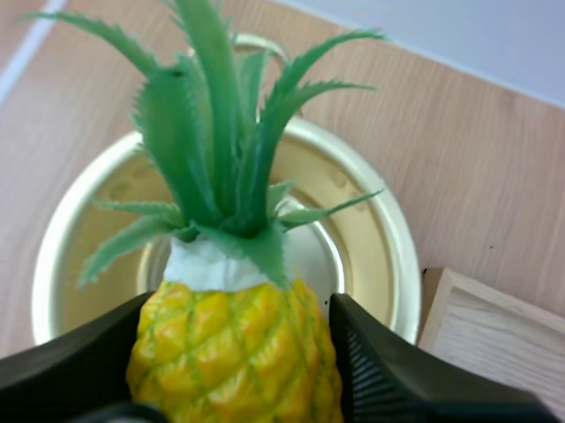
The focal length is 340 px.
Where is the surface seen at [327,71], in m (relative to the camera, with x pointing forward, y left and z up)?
(0.246, -0.030, 0.103)

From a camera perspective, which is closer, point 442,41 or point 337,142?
point 337,142

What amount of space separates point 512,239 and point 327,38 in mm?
190

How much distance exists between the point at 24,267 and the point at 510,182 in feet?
1.060

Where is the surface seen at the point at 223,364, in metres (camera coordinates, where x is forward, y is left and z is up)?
(0.078, 0.014, -0.034)

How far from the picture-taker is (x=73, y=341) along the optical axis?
80mm

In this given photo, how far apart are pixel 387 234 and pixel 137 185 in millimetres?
122

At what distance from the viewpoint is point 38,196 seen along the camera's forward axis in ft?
0.734

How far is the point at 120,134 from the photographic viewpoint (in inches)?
9.20

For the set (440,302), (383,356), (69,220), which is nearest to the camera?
(383,356)

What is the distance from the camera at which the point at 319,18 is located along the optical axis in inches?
10.00

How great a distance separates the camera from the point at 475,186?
9.04 inches

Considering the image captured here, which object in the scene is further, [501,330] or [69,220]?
[501,330]

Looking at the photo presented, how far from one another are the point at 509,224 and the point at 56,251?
25.9 cm

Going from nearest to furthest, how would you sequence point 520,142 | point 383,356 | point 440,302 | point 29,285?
point 383,356 < point 440,302 < point 29,285 < point 520,142

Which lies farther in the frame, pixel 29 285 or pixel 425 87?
pixel 425 87

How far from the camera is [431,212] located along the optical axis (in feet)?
0.739

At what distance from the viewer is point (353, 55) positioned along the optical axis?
0.815ft

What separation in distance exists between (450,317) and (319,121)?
0.152 metres

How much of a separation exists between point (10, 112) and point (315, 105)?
0.213 metres

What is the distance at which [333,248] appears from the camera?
0.698ft

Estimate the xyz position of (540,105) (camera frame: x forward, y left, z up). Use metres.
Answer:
(0.242, -0.183, 0.079)

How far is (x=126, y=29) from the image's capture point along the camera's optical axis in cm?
25.0
